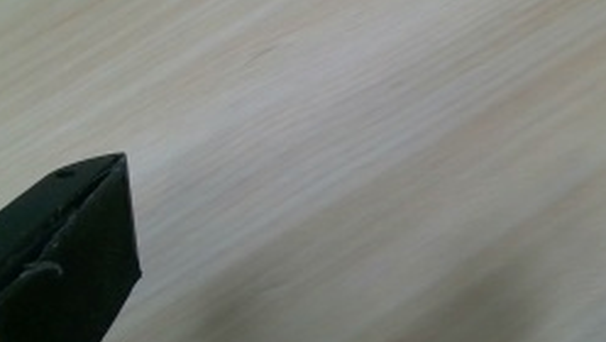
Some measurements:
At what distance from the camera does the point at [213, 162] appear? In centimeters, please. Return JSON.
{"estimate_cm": 12.8}
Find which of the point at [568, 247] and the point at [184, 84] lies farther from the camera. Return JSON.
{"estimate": "point at [184, 84]"}
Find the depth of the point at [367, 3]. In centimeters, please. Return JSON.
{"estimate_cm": 14.1}
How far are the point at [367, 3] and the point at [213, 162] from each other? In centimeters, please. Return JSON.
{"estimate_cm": 6.0}
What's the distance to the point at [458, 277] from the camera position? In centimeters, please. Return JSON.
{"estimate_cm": 11.5}
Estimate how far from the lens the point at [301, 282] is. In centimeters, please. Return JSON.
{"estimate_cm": 11.6}
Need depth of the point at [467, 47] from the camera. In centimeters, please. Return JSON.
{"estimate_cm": 13.5}
